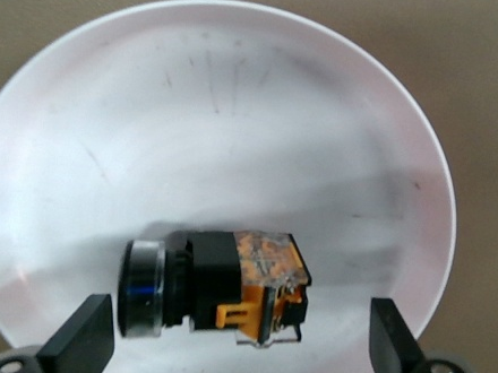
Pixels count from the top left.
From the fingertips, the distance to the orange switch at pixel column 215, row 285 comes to 0.8 inches.
